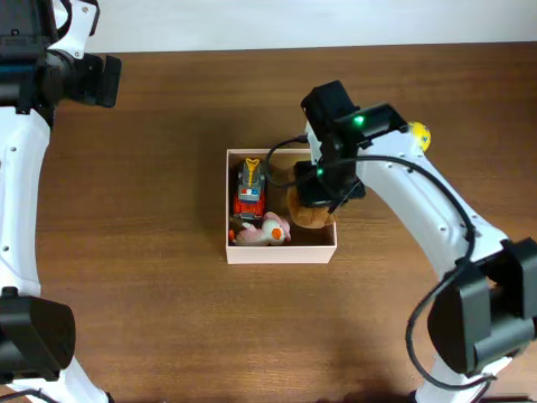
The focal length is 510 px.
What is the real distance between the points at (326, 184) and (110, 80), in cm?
32.9
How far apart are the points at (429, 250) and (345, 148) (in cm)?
15.3
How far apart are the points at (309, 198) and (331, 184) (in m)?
0.05
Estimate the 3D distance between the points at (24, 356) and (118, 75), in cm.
38.6
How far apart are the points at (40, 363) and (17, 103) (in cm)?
24.5
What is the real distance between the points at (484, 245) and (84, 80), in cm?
51.4
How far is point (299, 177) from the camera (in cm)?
75.5
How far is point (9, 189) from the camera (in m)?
0.46
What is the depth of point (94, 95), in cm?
67.4
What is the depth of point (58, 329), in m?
0.48
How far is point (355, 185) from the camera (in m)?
0.77
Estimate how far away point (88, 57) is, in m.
0.66
